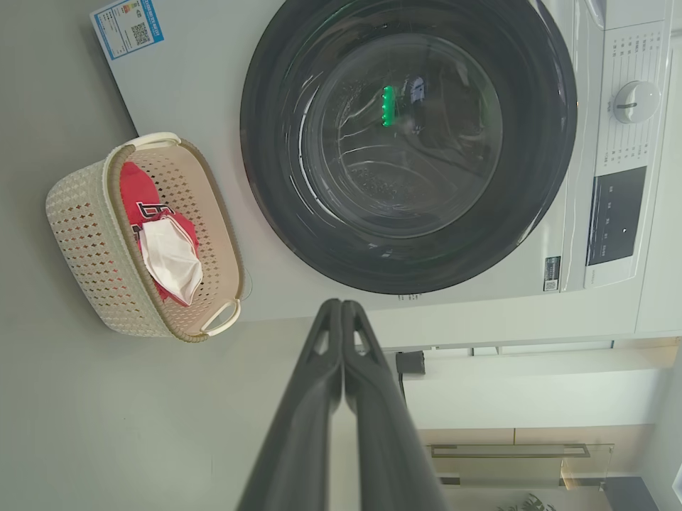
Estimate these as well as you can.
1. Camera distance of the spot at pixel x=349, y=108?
Looking through the camera, the spot at pixel x=349, y=108 is about 0.536 m away.
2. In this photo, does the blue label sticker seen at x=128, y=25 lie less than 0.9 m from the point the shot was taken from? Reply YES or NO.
YES
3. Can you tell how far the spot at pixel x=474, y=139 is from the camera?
The distance from the camera to the spot at pixel x=474, y=139 is 0.522 m.
